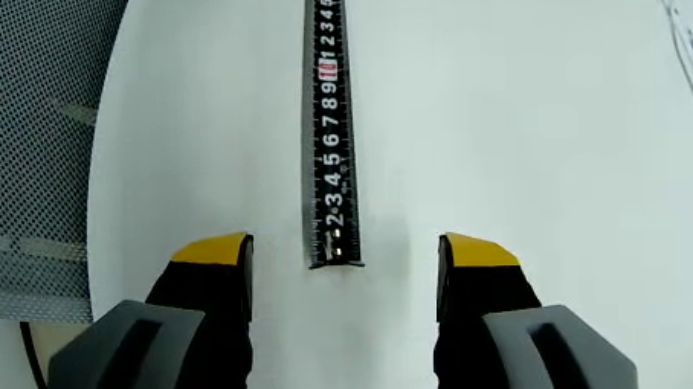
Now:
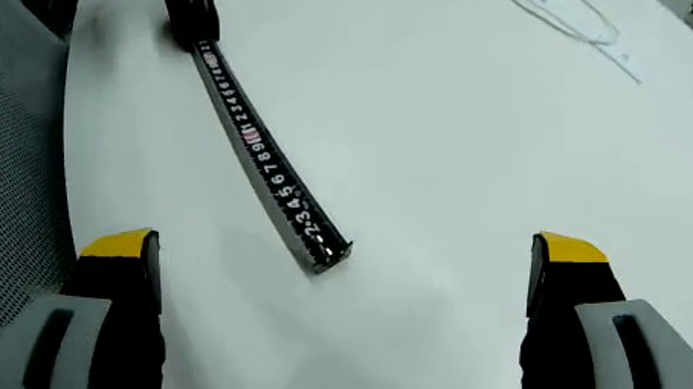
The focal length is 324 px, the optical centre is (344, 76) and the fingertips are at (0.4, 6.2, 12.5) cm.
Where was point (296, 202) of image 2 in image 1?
[336, 178]
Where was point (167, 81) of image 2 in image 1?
out of view
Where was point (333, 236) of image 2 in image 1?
[352, 240]
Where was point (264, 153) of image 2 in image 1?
[332, 99]
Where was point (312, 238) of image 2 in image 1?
[328, 231]
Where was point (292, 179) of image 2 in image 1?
[346, 148]
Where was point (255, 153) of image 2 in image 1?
[321, 95]
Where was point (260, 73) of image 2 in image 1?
out of view
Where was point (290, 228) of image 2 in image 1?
[313, 206]
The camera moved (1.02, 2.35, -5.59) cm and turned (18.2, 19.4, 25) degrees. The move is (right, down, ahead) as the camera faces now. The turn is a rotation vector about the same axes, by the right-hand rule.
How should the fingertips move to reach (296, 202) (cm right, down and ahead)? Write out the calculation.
In image 1: (336, 178)
Lens distortion: small
Corrected for the turn = (336, 178) rotated by (-18.2, -19.4, -25) degrees = (294, 333)
Disparity in y = 333 - 202 = 131 px
Pixels from centre = 333 - 76 = 257 px
Depth = (focal length * move down - pixels from centre * move ahead) / disparity = (324 * 2.35 - 257 * (-5.59)) / 131 = (761.4 - (-1436.63)) / 131 = 2198.03 / 131 = 16.8 cm
Right of the camera: about -2.6 cm
Down from the camera: about 6.9 cm
Offset = (right, down, depth) - fingertips = (-2.6, 6.9, 16.8) - (0.4, 6.2, 12.5) = (-3.0, 0.7, 4.3) cm
Between the fingers? no
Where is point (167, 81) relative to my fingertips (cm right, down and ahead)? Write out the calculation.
In image 1: out of view, so can't triangulate
Depth: about 25.2 cm
Right of the camera: about -15.4 cm
Down from the camera: about 0.4 cm
Offset = (right, down, depth) - fingertips = (-15.4, 0.4, 25.2) - (0.4, 6.2, 12.5) = (-15.8, -5.8, 12.7) cm
Between the fingers? no
